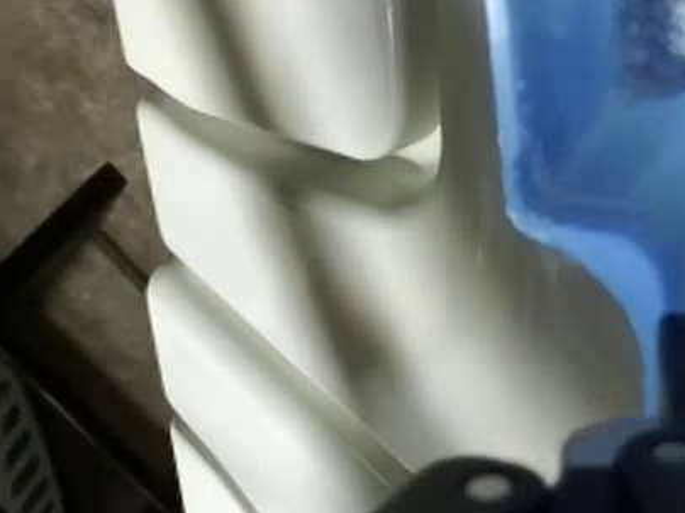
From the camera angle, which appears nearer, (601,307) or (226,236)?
(601,307)

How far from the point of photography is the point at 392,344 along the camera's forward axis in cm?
28.9

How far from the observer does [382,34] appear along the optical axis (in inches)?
9.43

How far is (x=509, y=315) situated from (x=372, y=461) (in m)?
0.092

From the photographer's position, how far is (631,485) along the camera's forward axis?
0.391 feet

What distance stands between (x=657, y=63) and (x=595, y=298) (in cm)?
6.7

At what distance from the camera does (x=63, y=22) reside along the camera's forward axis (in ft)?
4.906

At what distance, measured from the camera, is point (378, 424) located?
31.3 cm

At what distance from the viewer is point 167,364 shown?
1.346 ft

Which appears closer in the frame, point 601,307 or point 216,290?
point 601,307

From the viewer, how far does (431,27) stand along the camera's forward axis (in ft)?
0.760

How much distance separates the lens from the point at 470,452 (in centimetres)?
28.4

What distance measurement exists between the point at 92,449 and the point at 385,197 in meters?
1.705

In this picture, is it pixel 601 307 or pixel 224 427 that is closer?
pixel 601 307

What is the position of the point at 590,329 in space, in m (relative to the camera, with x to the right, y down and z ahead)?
(0.048, 0.014, 0.237)

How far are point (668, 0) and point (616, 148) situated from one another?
24mm

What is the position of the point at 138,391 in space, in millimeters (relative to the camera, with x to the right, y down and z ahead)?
(-280, 194, 1884)

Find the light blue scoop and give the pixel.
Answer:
[558, 21]
